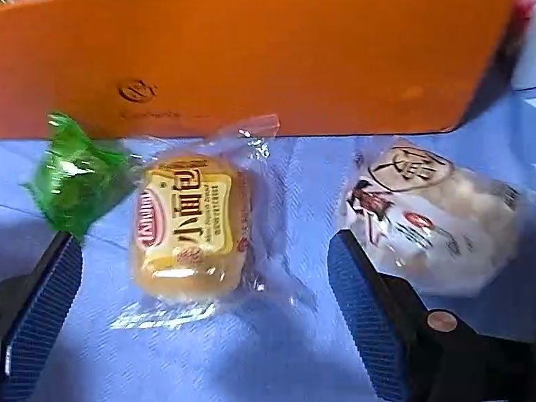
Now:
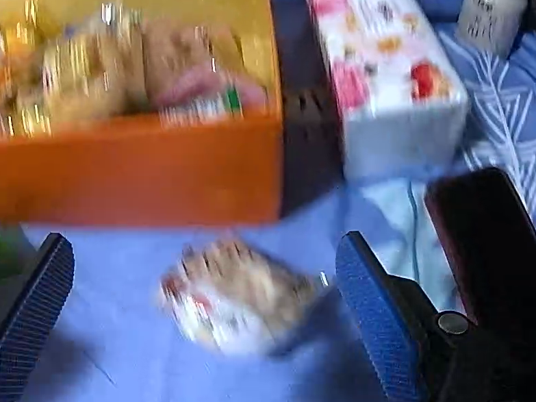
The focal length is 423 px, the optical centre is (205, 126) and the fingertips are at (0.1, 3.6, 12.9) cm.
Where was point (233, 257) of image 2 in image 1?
[428, 164]
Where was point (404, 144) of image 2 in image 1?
out of view
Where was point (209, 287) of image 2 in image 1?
[413, 196]
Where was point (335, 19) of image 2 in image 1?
out of view
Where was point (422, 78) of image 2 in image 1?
out of view
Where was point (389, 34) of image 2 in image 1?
out of view
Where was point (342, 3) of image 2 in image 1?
out of view
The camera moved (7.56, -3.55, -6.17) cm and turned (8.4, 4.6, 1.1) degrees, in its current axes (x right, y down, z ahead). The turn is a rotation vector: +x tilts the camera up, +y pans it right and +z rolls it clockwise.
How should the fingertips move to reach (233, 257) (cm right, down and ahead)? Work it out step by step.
In image 1: (428, 164)
Lens distortion: too large to triangulate
Depth by eye: about 24.6 cm
Right of the camera: about 1.6 cm
Down from the camera: about 7.8 cm
From the fingertips = (right, down, depth) - fingertips = (1.6, 7.8, 24.6) - (0.1, 3.6, 12.9) = (1.5, 4.2, 11.7) cm
Between the fingers? no
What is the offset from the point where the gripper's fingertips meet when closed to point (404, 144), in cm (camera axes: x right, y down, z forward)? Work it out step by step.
In image 1: out of view, so can't triangulate
Depth by eye: about 26.5 cm
Right of the camera: about 13.5 cm
Down from the camera: about 1.2 cm
From the fingertips = (right, down, depth) - fingertips = (13.5, 1.2, 26.5) - (0.1, 3.6, 12.9) = (13.4, -2.4, 13.6) cm
Between the fingers? no
